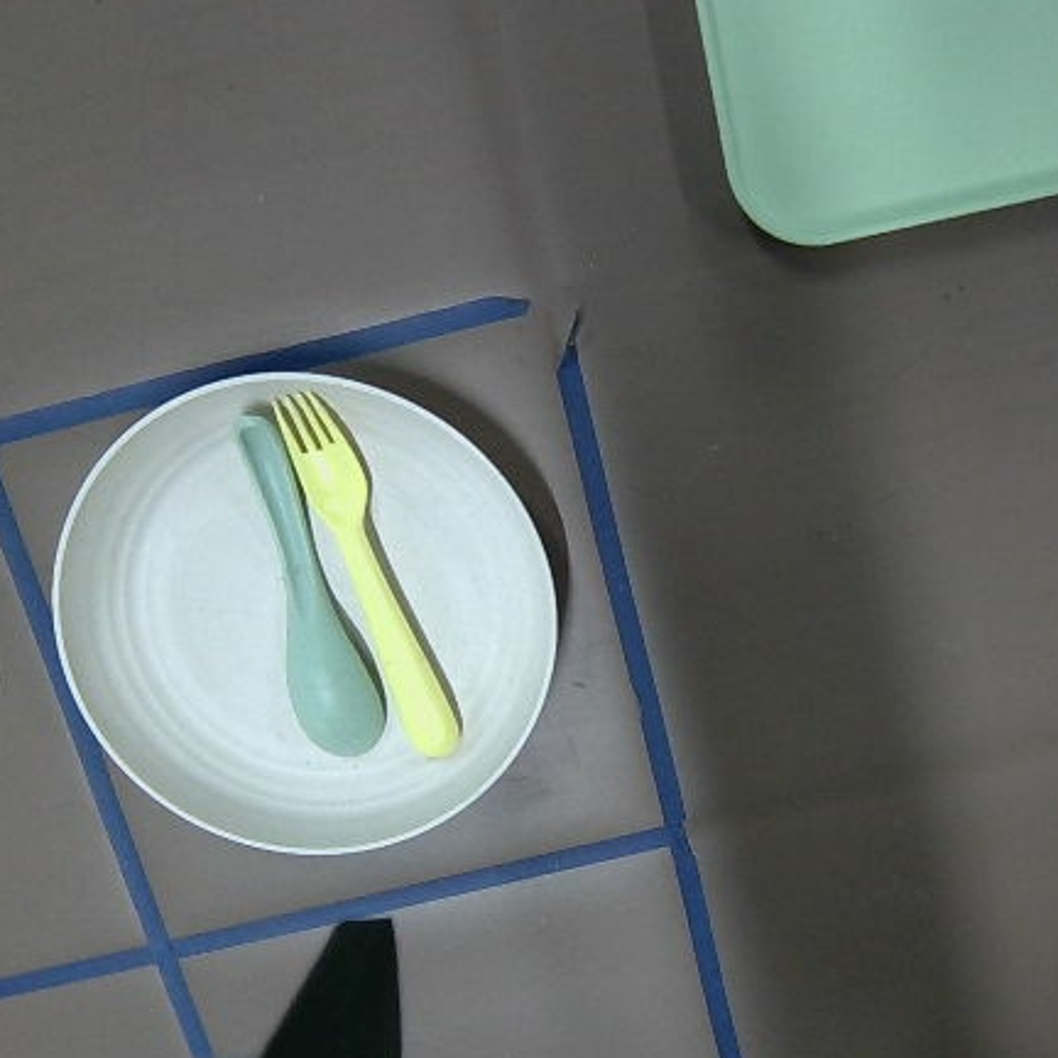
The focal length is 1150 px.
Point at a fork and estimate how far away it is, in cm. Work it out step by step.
Position in the image: (329, 468)
Edges: (297, 392), (449, 753)
Apparent span = sqrt((449 - 297)^2 + (753 - 392)^2) = 392 px
Real span ≈ 16.4 cm
Depth = focal length * real span / apparent span = 1150 * 16.4 / 392 = 48.1 cm
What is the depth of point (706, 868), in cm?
52.8
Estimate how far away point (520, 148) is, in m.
0.447
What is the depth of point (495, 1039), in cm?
54.8
